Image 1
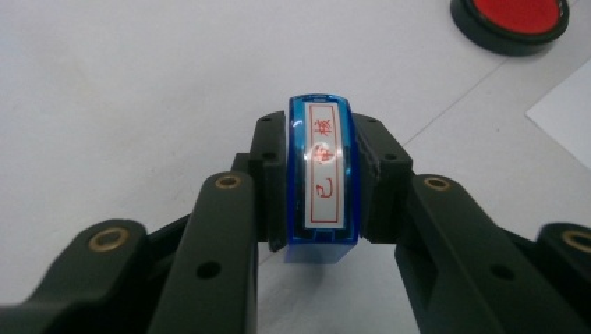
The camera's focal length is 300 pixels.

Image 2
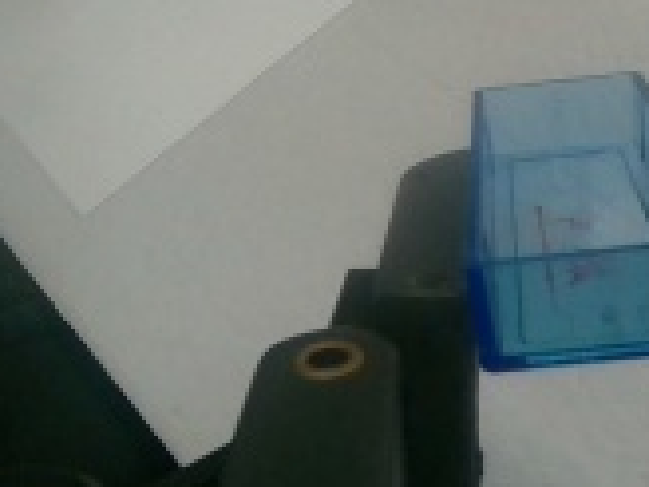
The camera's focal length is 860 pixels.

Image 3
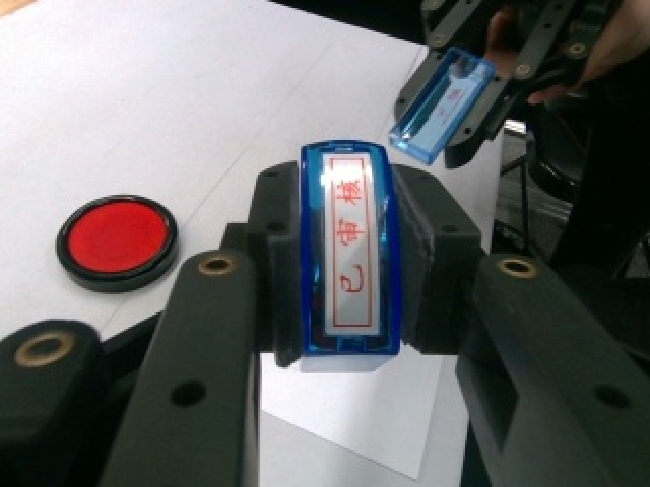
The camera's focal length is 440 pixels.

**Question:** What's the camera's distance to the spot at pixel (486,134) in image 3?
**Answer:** About 19.7 centimeters

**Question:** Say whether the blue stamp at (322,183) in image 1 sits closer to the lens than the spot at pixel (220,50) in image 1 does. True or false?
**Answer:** True

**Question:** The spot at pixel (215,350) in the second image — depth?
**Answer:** About 21.2 centimeters

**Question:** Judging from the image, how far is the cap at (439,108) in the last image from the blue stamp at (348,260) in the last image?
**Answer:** About 13.1 centimeters

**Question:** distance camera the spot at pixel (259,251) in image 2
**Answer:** About 22.1 centimeters

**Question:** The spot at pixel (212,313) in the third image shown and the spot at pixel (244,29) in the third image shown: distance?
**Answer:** About 48.4 centimeters

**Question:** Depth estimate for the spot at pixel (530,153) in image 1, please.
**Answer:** About 16.3 centimeters

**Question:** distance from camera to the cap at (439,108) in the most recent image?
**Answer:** About 19.5 centimeters

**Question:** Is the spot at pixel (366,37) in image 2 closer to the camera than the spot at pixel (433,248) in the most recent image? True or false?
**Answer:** False

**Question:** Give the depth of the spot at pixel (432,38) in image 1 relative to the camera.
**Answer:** About 19.0 centimeters

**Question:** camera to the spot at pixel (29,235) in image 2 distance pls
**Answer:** About 24.7 centimeters

